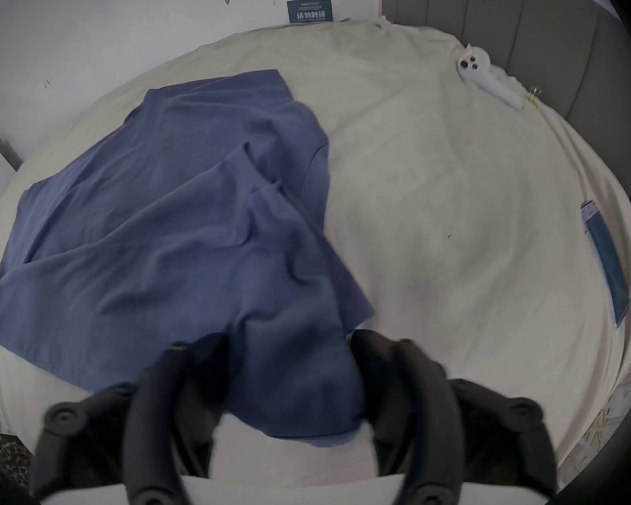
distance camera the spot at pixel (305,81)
~8.8 in

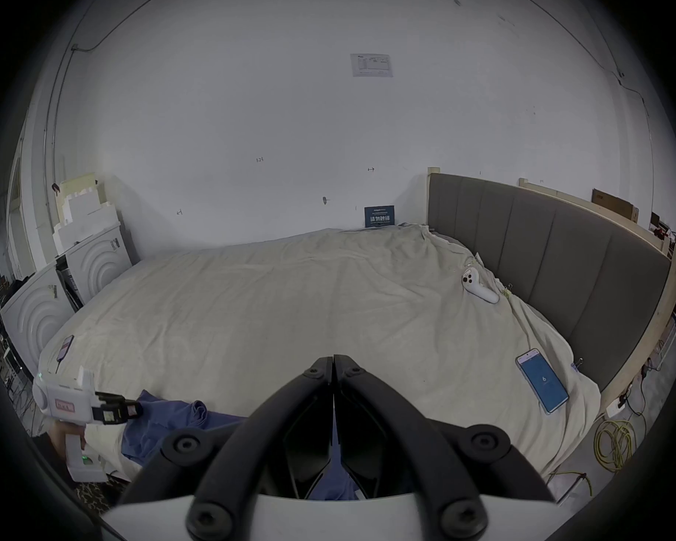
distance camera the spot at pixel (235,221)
~45.4 in

